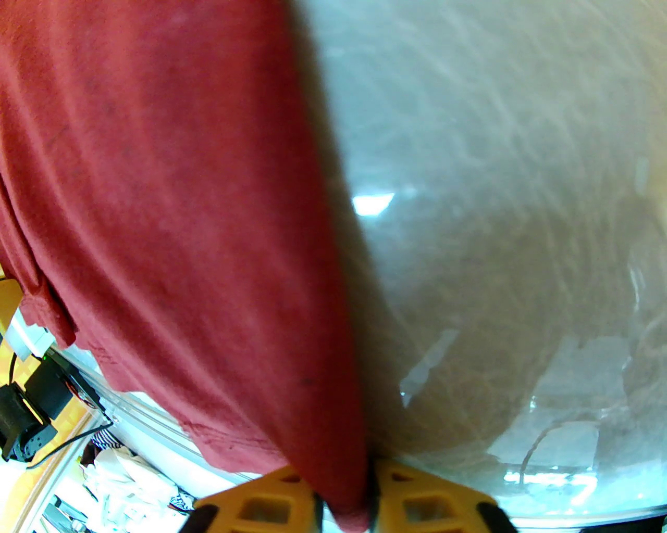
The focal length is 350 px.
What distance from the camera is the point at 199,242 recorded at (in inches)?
2.43

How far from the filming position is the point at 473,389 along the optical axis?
0.06 m

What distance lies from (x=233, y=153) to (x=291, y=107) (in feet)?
0.04

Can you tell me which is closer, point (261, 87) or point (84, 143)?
point (261, 87)

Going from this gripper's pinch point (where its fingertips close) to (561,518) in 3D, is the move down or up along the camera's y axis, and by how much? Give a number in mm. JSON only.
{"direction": "down", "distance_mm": 37}

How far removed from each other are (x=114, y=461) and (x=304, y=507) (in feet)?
2.36

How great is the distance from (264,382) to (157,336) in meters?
0.05

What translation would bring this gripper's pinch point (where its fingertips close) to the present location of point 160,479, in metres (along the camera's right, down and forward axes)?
(-0.335, 0.320, 0.426)

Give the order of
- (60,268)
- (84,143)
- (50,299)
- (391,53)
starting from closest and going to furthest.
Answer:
1. (391,53)
2. (84,143)
3. (60,268)
4. (50,299)

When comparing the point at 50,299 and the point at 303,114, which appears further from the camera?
the point at 50,299

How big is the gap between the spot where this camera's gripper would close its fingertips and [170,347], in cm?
5.9

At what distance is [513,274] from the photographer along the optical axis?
0.04 meters

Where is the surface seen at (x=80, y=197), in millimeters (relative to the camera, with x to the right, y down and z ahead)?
(-69, -24, 72)

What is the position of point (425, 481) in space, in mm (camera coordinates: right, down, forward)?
(21, 47, 71)

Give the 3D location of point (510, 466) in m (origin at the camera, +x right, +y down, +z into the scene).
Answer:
(0.044, 0.046, 0.070)

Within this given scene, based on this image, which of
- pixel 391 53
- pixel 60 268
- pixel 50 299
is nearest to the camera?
pixel 391 53

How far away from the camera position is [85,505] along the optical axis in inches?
24.15

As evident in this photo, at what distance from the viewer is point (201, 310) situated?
0.235 ft

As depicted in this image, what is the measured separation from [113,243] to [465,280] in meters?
0.08

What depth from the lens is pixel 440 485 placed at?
0.225 ft

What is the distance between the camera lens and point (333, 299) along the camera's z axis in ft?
0.19

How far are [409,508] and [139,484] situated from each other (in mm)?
726

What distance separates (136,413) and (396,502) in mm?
216

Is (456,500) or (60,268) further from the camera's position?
(60,268)

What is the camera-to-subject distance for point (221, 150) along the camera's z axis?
0.05m

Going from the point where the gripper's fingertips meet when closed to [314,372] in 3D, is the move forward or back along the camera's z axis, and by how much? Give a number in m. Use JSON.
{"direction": "back", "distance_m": 0.026}

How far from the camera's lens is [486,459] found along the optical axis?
0.235ft
